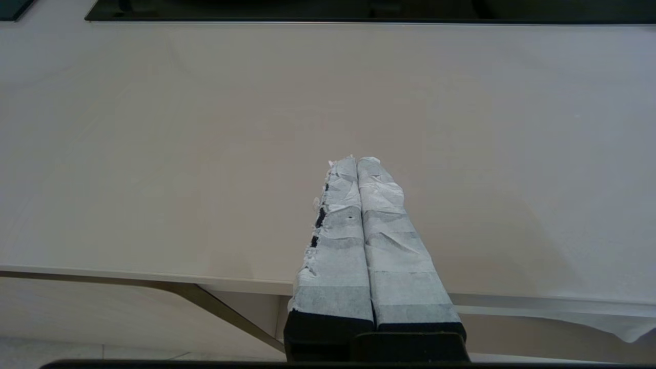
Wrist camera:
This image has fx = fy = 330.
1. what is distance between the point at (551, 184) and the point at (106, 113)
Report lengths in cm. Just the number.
38.5
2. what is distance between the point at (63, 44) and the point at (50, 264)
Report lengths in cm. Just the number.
26.0
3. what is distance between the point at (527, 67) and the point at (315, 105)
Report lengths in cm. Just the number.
20.8
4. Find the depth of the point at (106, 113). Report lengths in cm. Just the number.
30.5
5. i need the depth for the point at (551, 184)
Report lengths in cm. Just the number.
25.3
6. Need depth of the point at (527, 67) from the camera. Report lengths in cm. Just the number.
31.9
